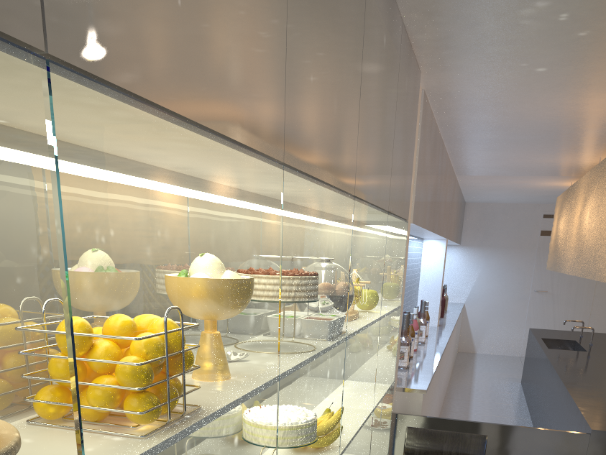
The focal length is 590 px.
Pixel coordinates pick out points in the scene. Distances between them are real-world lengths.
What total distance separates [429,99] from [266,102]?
1.39 meters

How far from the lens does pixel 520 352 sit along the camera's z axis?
5.08 m

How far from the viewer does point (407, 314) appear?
211 cm

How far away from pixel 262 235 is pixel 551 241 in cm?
350

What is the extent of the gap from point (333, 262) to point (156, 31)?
498 millimetres

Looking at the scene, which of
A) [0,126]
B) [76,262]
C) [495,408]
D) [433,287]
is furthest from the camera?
[433,287]

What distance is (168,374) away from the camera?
1.34 feet

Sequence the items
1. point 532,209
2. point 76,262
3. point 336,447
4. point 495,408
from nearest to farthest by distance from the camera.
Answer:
1. point 76,262
2. point 336,447
3. point 495,408
4. point 532,209

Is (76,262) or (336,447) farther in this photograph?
(336,447)

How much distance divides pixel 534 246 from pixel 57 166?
521cm

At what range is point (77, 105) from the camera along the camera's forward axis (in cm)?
34

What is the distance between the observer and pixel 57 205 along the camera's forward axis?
312 mm

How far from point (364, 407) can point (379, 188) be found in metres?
0.42

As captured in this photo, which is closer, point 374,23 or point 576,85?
point 374,23

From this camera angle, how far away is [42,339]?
11.5 inches

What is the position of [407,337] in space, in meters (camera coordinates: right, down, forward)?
(0.37, 0.37, 2.12)

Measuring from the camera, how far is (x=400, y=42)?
1311 millimetres

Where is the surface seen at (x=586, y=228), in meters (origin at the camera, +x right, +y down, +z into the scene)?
(1.12, 0.01, 2.48)

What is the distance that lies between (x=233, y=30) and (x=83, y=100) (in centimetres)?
21

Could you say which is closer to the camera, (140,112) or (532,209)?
(140,112)

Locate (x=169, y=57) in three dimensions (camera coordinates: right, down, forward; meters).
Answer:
(-0.08, -0.10, 0.43)

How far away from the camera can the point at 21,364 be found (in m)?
0.27

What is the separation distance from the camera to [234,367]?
52cm
